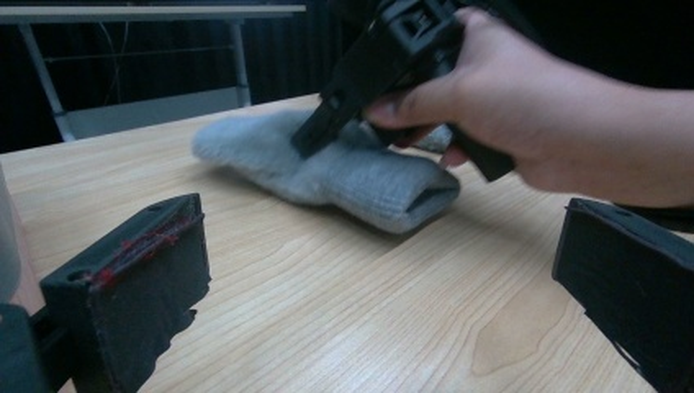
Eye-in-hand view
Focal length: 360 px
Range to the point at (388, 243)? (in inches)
Approximately 9.0 in.
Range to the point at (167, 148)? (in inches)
Approximately 15.4 in.
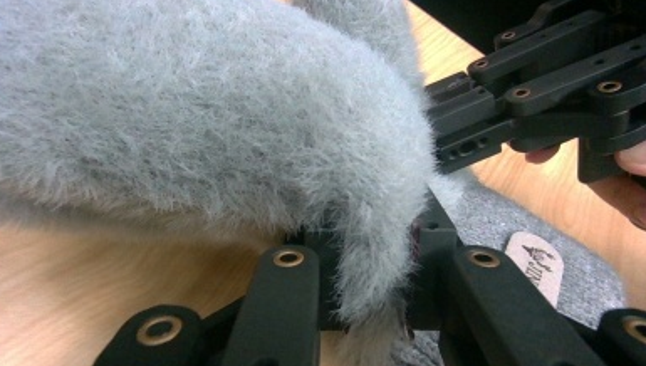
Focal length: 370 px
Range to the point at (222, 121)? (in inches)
Approximately 3.0 in.
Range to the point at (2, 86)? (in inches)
Approximately 2.8 in.
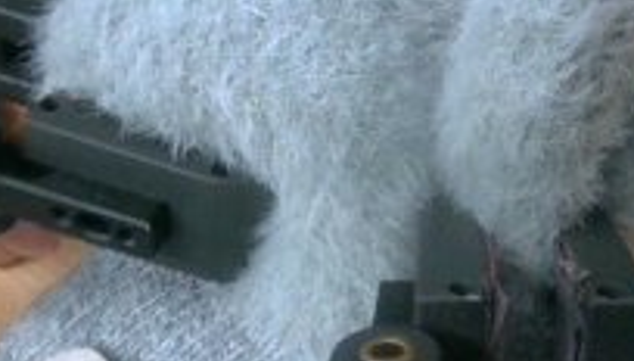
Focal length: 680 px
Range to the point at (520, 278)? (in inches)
Approximately 3.6 in.
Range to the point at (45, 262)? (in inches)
Approximately 11.1 in.
